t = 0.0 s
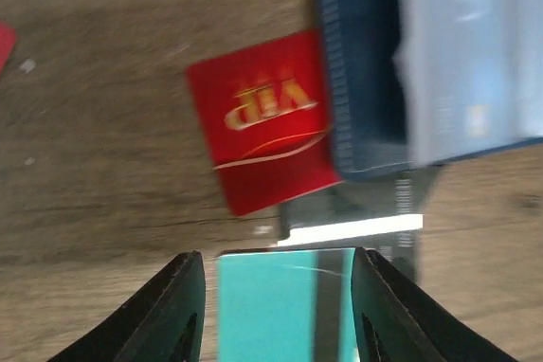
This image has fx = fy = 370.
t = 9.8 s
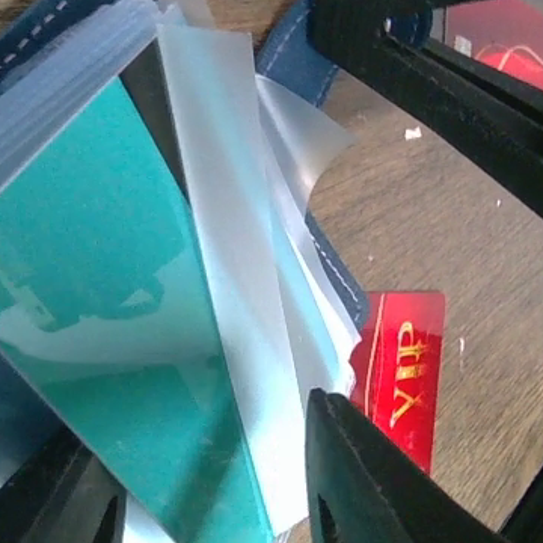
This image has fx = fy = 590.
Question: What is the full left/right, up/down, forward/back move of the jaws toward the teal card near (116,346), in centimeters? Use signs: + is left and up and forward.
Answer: [1.3, 2.4, -0.9]

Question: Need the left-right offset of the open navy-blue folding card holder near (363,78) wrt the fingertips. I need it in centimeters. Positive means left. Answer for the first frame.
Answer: -2.8

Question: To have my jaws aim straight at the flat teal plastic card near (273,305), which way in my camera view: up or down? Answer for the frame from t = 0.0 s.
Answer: down

